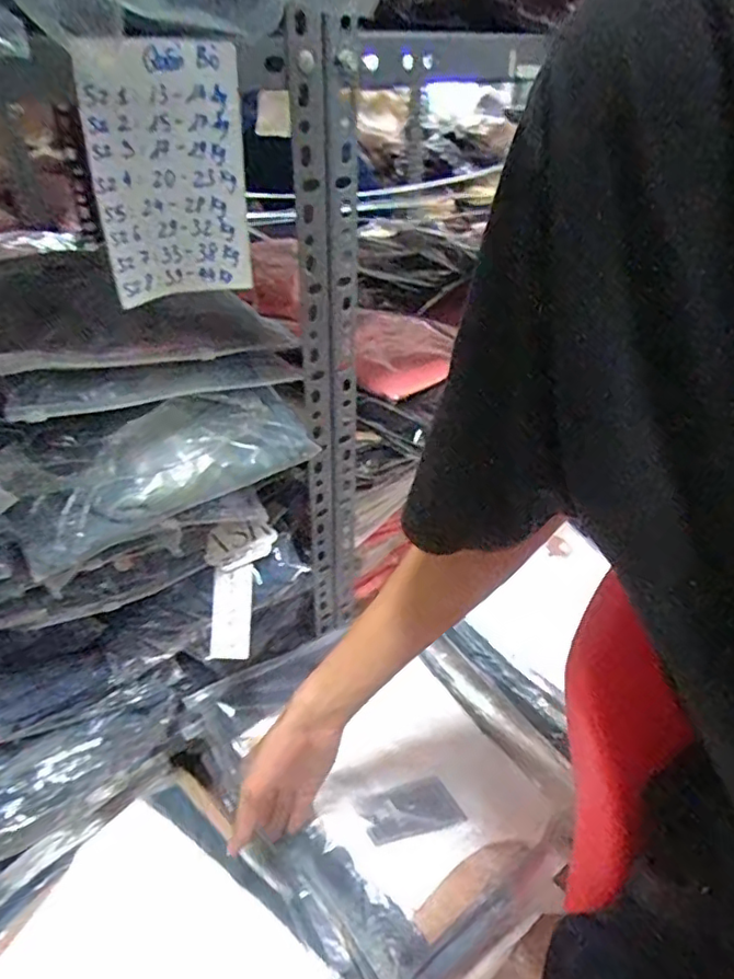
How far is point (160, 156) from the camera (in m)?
0.40
